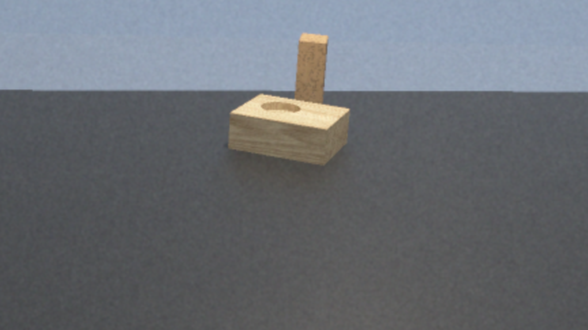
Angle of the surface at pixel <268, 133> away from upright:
0 deg
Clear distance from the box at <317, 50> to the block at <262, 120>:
0.028 meters
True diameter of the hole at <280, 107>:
0.030 meters
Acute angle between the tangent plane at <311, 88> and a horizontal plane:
90 deg
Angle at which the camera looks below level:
19 deg
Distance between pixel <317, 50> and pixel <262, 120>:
0.098 meters
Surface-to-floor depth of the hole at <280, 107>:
0.006 meters
